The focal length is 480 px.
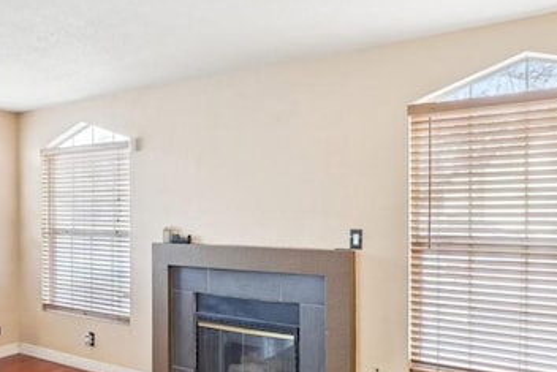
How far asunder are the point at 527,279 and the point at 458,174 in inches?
27.2

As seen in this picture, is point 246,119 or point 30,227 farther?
point 30,227

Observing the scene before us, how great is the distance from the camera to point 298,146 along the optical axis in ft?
11.1

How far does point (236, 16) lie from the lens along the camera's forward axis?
2.65 m

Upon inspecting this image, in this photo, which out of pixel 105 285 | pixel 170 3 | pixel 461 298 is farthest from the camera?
pixel 105 285

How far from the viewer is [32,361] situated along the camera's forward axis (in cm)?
449

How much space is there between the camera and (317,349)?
320 centimetres

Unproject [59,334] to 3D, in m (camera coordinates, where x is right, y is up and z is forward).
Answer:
(-2.19, -1.48, 4.48)

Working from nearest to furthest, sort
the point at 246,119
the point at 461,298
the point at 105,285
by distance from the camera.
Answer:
the point at 461,298
the point at 246,119
the point at 105,285

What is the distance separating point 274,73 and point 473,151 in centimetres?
144

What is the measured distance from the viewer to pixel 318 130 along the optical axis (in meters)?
3.31

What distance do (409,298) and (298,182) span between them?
3.45 ft

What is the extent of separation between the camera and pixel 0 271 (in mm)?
4635

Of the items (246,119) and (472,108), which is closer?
(472,108)

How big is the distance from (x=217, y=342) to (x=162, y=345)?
1.69 feet

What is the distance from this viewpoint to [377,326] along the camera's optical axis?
307 cm

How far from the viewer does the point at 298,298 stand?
3291 millimetres

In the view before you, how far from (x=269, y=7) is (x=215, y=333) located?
2.38 m

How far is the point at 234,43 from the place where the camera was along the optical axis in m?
3.05

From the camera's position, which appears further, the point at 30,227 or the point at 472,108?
the point at 30,227

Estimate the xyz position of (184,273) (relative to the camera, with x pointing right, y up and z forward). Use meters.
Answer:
(-0.77, -0.71, 3.75)

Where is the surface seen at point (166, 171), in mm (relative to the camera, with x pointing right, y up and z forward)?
(-939, 113, 3918)

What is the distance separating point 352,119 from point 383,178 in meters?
0.45
